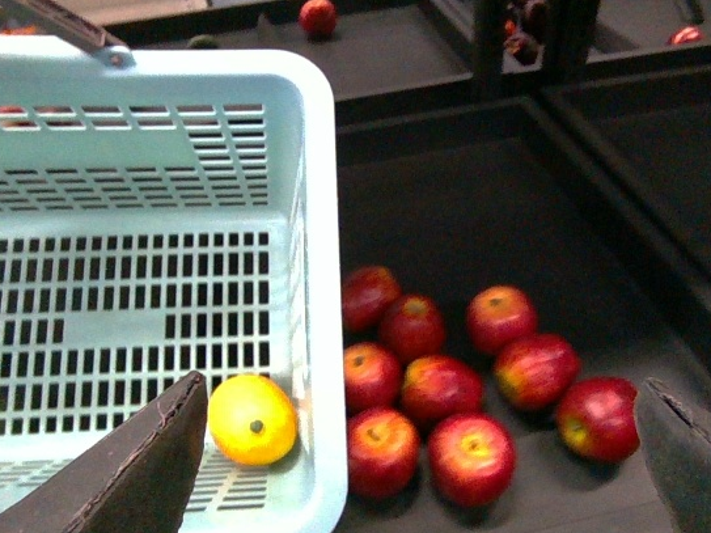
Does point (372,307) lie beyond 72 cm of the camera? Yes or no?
no

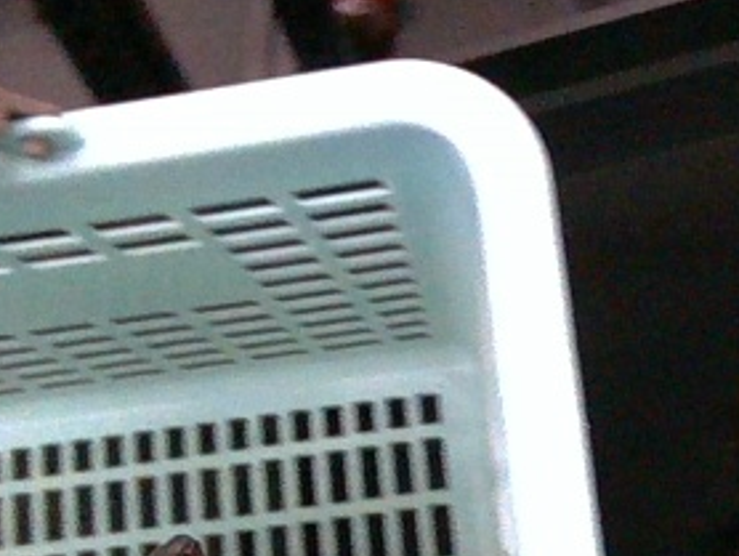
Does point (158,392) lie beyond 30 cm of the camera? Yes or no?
yes

